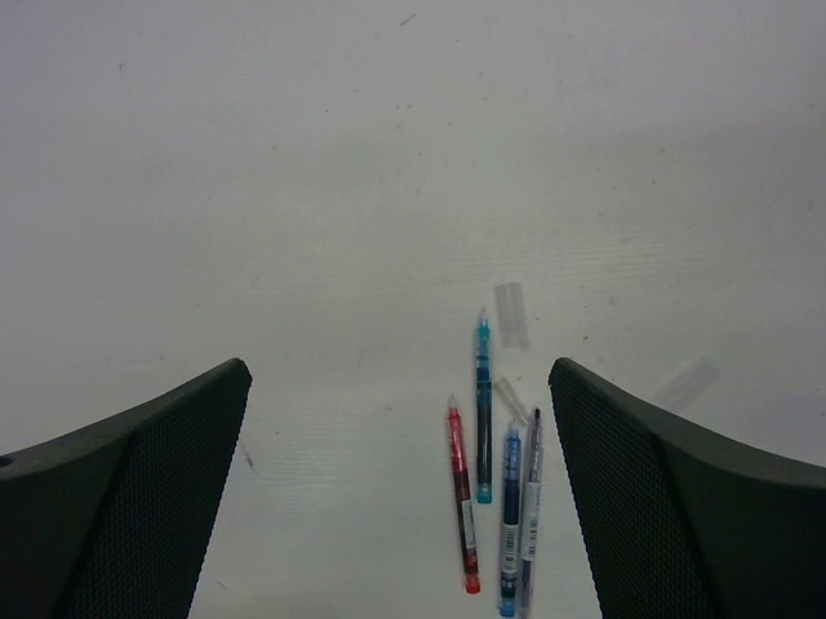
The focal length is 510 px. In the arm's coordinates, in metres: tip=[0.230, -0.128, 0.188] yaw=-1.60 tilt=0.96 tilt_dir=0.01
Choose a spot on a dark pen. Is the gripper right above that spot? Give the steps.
Dark pen: pixel (531, 497)
Going straight down, the gripper lands at: (418, 383)
Error right in the image ~ 0.071 m
Error up in the image ~ -0.072 m
Image right, in the arm's axes = (cos(yaw), sin(yaw)) = (cos(-1.60), sin(-1.60)) = (-0.029, -1.000)
Image up, in the arm's axes = (-sin(yaw), cos(yaw)) = (1.000, -0.029)
Move = error right * image right + error up * image up = 0.071 * (-0.029, -1.000) + (-0.072) * (1.000, -0.029) = (-0.074, -0.069) m
New position = tip + move = (0.230, -0.128) + (-0.074, -0.069) = (0.156, -0.197) m
Distance to move = sqrt((-0.074)**2 + (-0.069)**2) = 0.101 m
Lined up (within 0.02 m)? 0.101 >= 0.02, so no
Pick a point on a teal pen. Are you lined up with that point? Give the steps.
Teal pen: pixel (484, 413)
Going straight down, the gripper lands at: (418, 383)
Error right in the image ~ 0.042 m
Error up in the image ~ -0.019 m
Image right, in the arm's axes = (cos(yaw), sin(yaw)) = (cos(-1.60), sin(-1.60)) = (-0.029, -1.000)
Image up, in the arm's axes = (-sin(yaw), cos(yaw)) = (1.000, -0.029)
Move = error right * image right + error up * image up = 0.042 * (-0.029, -1.000) + (-0.019) * (1.000, -0.029) = (-0.020, -0.041) m
New position = tip + move = (0.230, -0.128) + (-0.020, -0.041) = (0.210, -0.169) m
Distance to move = sqrt((-0.020)**2 + (-0.041)**2) = 0.046 m
Lined up (within 0.02 m)? 0.046 >= 0.02, so no
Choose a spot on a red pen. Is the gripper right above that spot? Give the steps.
Red pen: pixel (462, 497)
Going straight down, the gripper lands at: (418, 383)
Error right in the image ~ 0.028 m
Error up in the image ~ -0.071 m
Image right, in the arm's axes = (cos(yaw), sin(yaw)) = (cos(-1.60), sin(-1.60)) = (-0.029, -1.000)
Image up, in the arm's axes = (-sin(yaw), cos(yaw)) = (1.000, -0.029)
Move = error right * image right + error up * image up = 0.028 * (-0.029, -1.000) + (-0.071) * (1.000, -0.029) = (-0.072, -0.026) m
New position = tip + move = (0.230, -0.128) + (-0.072, -0.026) = (0.158, -0.154) m
Distance to move = sqrt((-0.072)**2 + (-0.026)**2) = 0.077 m
Lined up (within 0.02 m)? 0.077 >= 0.02, so no
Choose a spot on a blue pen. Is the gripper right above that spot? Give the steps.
Blue pen: pixel (511, 516)
Going straight down, the gripper lands at: (418, 383)
Error right in the image ~ 0.058 m
Error up in the image ~ -0.083 m
Image right, in the arm's axes = (cos(yaw), sin(yaw)) = (cos(-1.60), sin(-1.60)) = (-0.029, -1.000)
Image up, in the arm's axes = (-sin(yaw), cos(yaw)) = (1.000, -0.029)
Move = error right * image right + error up * image up = 0.058 * (-0.029, -1.000) + (-0.083) * (1.000, -0.029) = (-0.085, -0.056) m
New position = tip + move = (0.230, -0.128) + (-0.085, -0.056) = (0.145, -0.184) m
Distance to move = sqrt((-0.085)**2 + (-0.056)**2) = 0.102 m
Lined up (within 0.02 m)? 0.102 >= 0.02, so no
